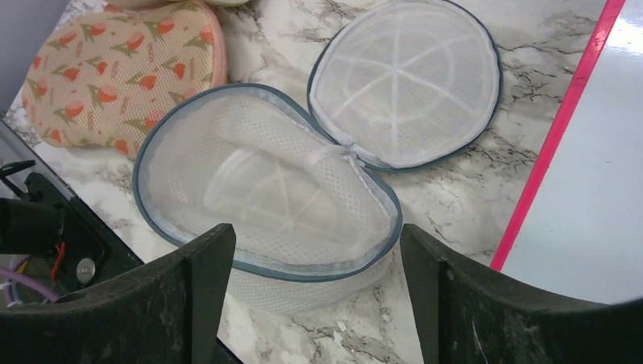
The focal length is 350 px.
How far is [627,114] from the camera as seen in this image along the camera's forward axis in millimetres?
145

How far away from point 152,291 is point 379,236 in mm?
158

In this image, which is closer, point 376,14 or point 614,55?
point 614,55

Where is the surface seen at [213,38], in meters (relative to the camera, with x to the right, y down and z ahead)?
(-0.103, -0.139, 0.340)

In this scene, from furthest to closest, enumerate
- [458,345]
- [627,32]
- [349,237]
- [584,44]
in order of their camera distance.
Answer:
[584,44]
[349,237]
[627,32]
[458,345]

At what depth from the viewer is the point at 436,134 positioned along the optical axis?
0.929 feet

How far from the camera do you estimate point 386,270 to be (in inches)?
10.94

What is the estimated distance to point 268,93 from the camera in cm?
26.9

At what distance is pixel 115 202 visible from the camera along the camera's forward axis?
41.6 cm

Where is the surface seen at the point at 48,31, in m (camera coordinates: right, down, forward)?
(-0.440, -0.243, 0.575)

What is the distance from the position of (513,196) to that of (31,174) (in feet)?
1.914

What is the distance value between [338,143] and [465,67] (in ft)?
0.401

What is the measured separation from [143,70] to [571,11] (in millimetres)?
404

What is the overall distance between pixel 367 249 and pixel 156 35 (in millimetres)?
330

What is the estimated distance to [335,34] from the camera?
13.29 inches

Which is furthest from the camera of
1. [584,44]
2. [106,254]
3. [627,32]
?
[106,254]

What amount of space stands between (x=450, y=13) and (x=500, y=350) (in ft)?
1.008

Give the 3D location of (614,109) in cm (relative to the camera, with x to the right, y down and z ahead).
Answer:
(12.7, -3.1, 14.7)

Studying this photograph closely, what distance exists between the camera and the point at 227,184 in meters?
0.272

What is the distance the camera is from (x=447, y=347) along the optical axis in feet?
0.297

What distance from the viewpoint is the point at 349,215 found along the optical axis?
9.22 inches

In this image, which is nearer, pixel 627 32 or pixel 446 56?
pixel 627 32

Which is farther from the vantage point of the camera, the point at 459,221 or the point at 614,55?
the point at 459,221
